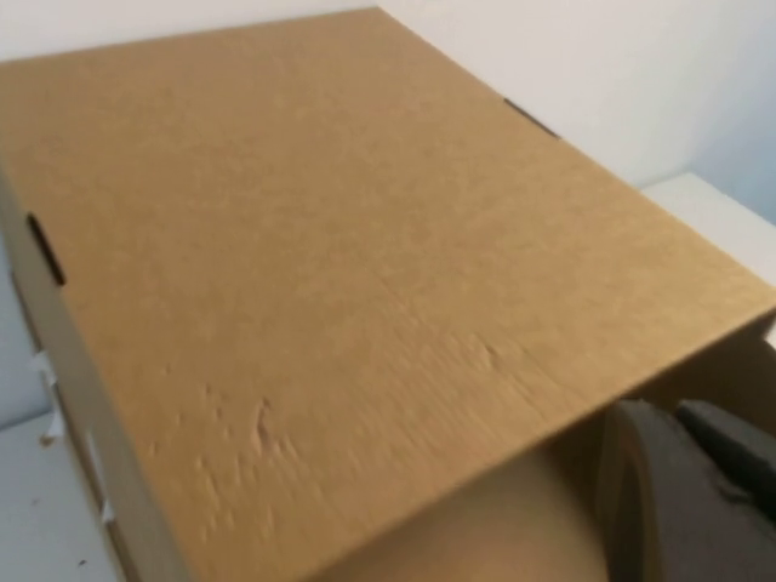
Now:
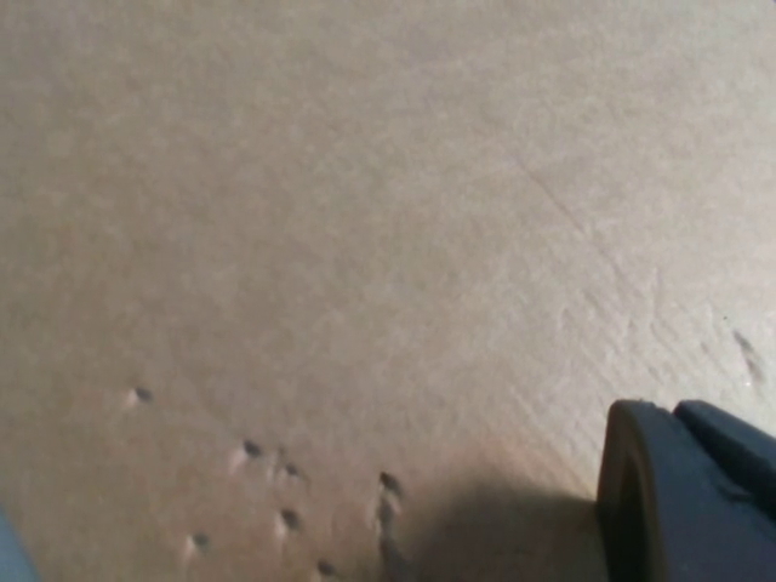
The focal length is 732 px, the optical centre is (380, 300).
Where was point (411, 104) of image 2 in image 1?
[320, 254]
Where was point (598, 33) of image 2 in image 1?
[446, 207]
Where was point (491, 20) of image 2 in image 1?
[378, 210]
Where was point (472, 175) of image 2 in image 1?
[345, 282]
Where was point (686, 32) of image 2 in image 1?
[513, 198]
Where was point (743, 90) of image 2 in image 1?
[546, 225]
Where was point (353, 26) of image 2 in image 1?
[296, 223]
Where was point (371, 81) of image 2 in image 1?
[300, 247]
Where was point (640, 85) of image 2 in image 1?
[467, 231]
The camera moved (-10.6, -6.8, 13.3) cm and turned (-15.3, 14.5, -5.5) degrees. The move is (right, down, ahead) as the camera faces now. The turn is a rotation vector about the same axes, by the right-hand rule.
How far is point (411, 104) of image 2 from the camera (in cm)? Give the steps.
In image 1: (320, 254)
Lens distortion: small
Corrected for the turn = (320, 254) rotated by (15.3, -14.5, 5.5) degrees = (131, 24)
Disparity in x = 131 − 411 = -280 px
Pixels from centre = 131 − 380 = -249 px
Depth = (focal length × move right − pixels from centre × move ahead) ÷ disparity = (732 × (-10.6) − (-249) × 13.3) ÷ (-280) = (-7759.2 − (-3311.7)) ÷ (-280) = -4447.5 ÷ (-280) = 15.9 cm
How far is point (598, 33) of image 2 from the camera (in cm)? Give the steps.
In image 1: (446, 207)
Lens distortion: small
Corrected for the turn = (446, 207) rotated by (15.3, -14.5, 5.5) degrees = (276, -8)
Disparity in x = 276 − 598 = -322 px
Pixels from centre = 276 − 380 = -104 px
Depth = (focal length × move right − pixels from centre × move ahead) ÷ disparity = (732 × (-10.6) − (-104) × 13.3) ÷ (-322) = (-7759.2 − (-1383.2)) ÷ (-322) = -6376 ÷ (-322) = 19.8 cm
